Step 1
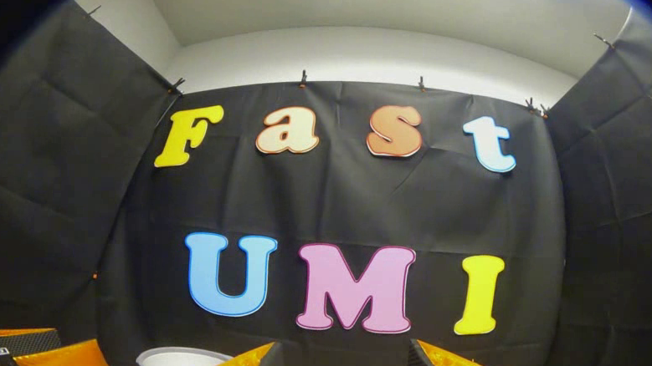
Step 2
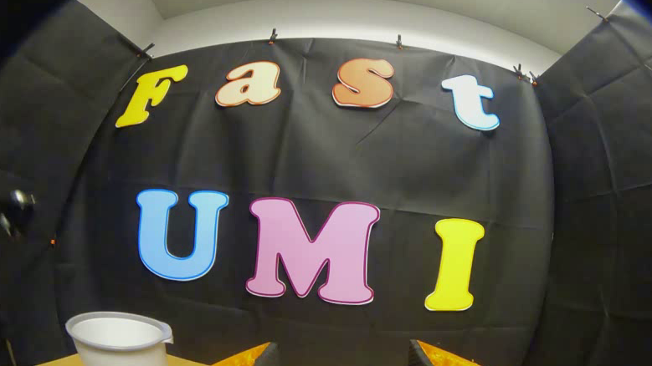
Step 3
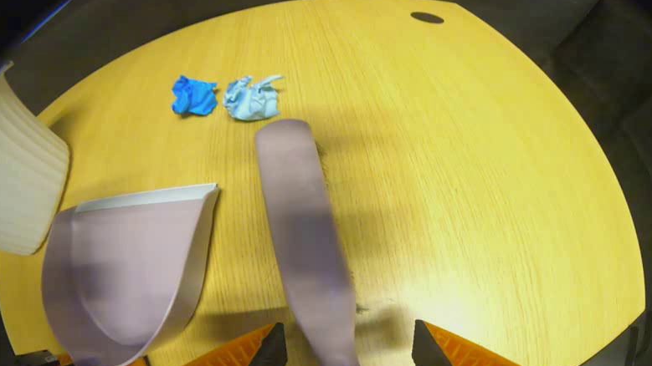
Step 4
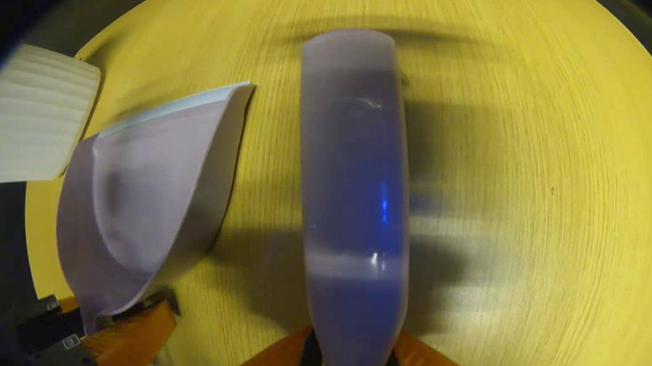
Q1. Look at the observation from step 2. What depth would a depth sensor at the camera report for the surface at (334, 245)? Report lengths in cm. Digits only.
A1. 68.6

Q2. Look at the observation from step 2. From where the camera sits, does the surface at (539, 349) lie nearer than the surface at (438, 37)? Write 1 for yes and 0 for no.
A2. 1

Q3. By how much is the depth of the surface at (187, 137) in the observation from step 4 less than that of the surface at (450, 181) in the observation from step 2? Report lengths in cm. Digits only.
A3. 58.2

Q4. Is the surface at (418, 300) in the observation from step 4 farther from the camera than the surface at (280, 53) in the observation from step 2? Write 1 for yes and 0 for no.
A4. 0

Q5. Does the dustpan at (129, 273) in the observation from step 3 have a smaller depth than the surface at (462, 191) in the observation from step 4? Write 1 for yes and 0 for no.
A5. 0

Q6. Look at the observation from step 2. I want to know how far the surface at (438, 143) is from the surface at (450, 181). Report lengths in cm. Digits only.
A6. 15.2

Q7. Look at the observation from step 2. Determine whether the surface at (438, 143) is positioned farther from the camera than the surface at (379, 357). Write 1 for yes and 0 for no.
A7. 1

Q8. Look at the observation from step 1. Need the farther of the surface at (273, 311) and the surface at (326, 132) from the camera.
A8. surface at (326, 132)

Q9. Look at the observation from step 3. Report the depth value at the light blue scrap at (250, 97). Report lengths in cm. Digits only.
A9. 22.7

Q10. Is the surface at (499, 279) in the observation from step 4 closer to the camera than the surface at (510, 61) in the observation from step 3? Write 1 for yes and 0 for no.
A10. 1

